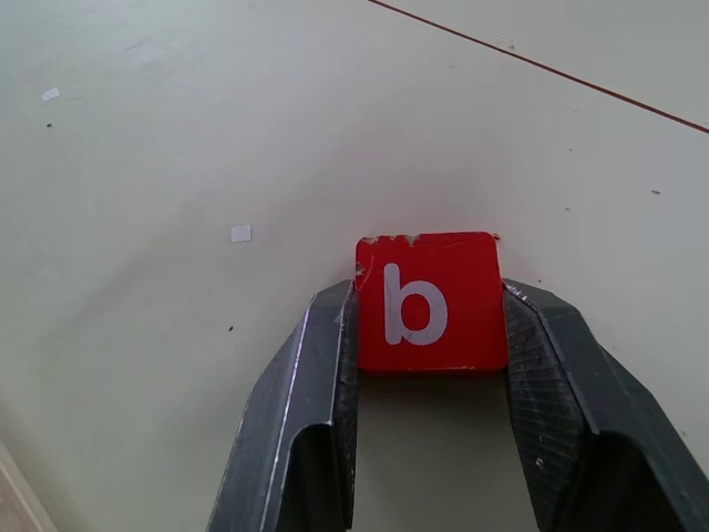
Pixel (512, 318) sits 9 cm from the camera.
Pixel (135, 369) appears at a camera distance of 11 cm.
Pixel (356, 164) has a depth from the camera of 13 cm.
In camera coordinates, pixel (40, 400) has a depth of 10 cm.
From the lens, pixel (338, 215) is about 12 cm away.
